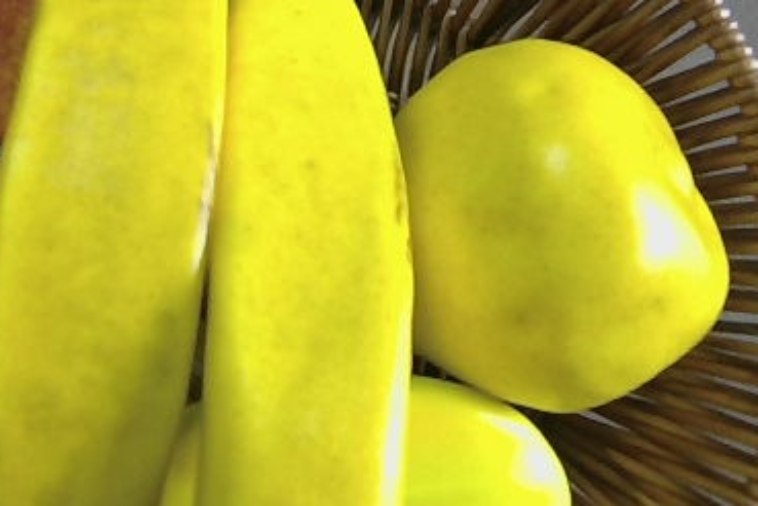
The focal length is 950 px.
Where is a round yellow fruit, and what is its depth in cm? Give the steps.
Location: (572, 264)
Endpoints: (549, 41), (580, 408)
Size in pixels = sqrt((580 - 549)^2 + (408 - 41)^2) = 368 px
Real size: about 7.4 cm
Depth = focal length * real size / size in pixels = 950 * 7.4 / 368 = 19.1 cm
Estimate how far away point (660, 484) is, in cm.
21.2
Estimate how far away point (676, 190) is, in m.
0.184
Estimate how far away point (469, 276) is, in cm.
18.2
